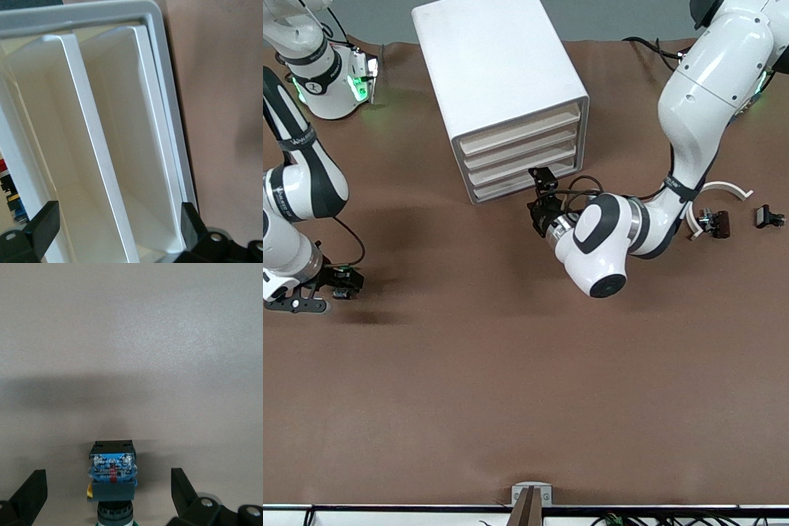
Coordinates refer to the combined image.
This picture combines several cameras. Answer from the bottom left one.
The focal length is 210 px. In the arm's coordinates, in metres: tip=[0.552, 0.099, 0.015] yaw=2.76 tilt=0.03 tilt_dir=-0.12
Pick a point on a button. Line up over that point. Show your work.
Button: pixel (111, 473)
Where the gripper would land: (109, 472)
Offset right in the picture ≈ 0.003 m
Offset up in the picture ≈ 0.006 m
Picture right, in the arm's axes = (cos(yaw), sin(yaw)) = (cos(2.76), sin(2.76)) = (-0.928, 0.372)
Picture up, in the arm's axes = (-sin(yaw), cos(yaw)) = (-0.372, -0.928)
Move = offset right * picture right + offset up * picture up = 0.003 * (-0.928, 0.372) + 0.006 * (-0.372, -0.928) = (-0.005, -0.004) m
Goal = tip + move = (0.552, 0.099) + (-0.005, -0.004) = (0.547, 0.095) m
Length of the move = sqrt((-0.005)^2 + (-0.004)^2) = 0.006 m
Lined up before the move (within 0.02 m)? 0.006 < 0.02, so yes
